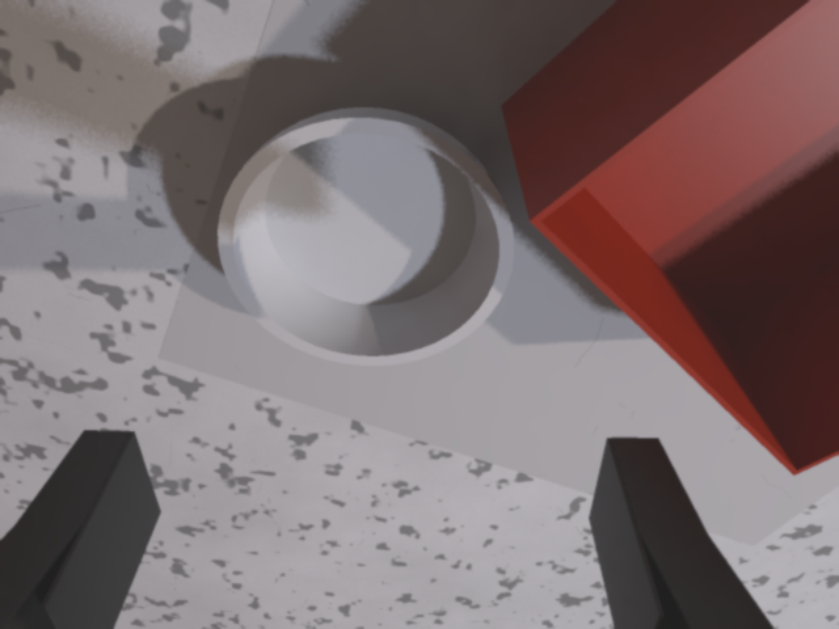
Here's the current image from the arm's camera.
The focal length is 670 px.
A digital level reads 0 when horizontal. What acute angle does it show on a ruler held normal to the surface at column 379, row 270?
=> 90 degrees.
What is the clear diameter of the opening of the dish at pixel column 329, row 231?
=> 6.9 cm.
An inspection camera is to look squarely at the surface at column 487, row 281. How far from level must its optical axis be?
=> 11 degrees.
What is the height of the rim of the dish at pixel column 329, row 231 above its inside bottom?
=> 1.8 cm.
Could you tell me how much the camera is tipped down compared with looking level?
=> 51 degrees.
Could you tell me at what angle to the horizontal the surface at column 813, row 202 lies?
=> 0 degrees.
